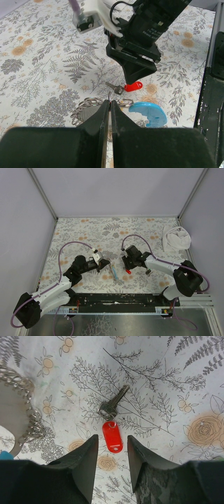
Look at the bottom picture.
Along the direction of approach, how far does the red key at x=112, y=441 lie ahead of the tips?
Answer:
2 centimetres.
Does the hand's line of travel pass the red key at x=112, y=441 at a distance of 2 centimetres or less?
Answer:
No.
